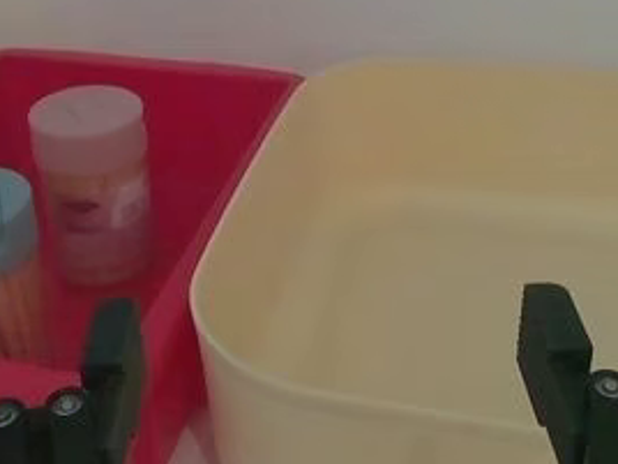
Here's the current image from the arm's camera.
Find the real distance, not the image one, between point <275, 5> and point <434, 215>. Measure in cm. Roughly is fine. Answer: 14 centimetres
Find the depth of point <614, 24>. Measure in cm. Roughly is fine. Answer: 44 centimetres
Between point <570, 130> and point <275, 5>, what's closest to the camera? Answer: Point <570, 130>
What's the distance from my viewpoint to point <107, 61>? Measure in cm. Roughly is fine. Answer: 43 centimetres
Guess how far point <160, 176> is from the lens. Measure in cm. Roughly is fine. Answer: 44 centimetres
Quick one: depth of point <526, 8>? Measure in cm. Roughly is fine. Answer: 45 centimetres
